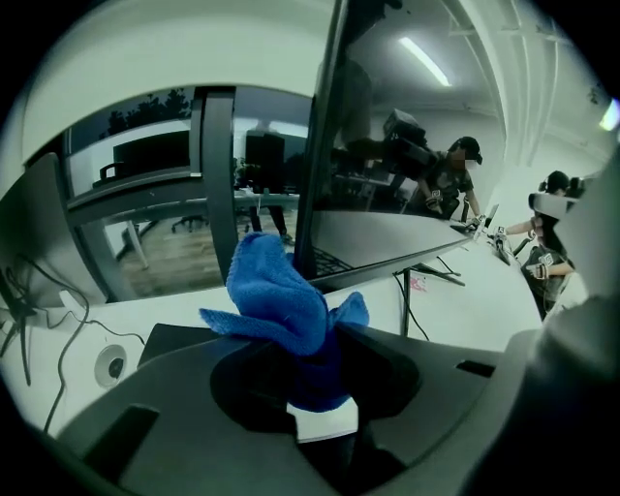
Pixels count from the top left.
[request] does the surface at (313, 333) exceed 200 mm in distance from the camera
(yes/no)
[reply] No.
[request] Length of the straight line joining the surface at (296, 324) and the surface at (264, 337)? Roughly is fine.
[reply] That's roughly 20 mm.
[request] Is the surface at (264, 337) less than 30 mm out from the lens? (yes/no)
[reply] No.
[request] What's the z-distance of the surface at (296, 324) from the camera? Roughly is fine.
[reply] Depth: 82 mm.
